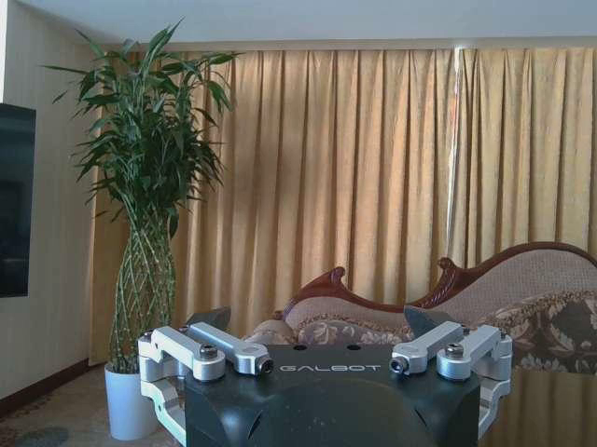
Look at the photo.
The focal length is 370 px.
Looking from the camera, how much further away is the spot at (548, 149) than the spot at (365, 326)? 0.67 meters
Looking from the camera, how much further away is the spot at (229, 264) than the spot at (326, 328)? 0.91 meters
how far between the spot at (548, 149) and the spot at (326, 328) 1.95 meters
